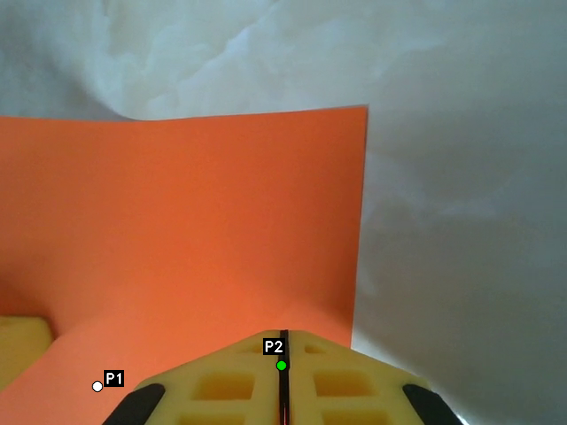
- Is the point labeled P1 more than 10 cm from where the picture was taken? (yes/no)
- Yes
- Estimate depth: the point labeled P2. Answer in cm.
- 7.4 cm
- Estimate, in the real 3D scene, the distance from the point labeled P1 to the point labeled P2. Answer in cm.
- 13.0 cm
